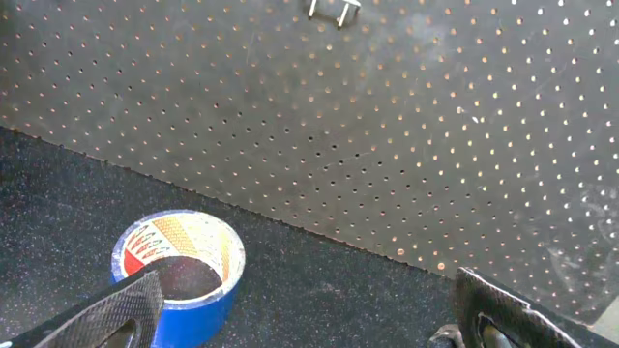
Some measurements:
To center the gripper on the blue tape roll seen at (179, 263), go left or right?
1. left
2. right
1
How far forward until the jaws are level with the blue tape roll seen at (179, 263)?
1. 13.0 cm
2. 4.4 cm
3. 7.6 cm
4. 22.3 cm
1
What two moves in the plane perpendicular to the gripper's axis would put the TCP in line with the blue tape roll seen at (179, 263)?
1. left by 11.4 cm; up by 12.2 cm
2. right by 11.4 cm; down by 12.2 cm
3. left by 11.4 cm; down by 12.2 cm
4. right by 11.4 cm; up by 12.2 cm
3
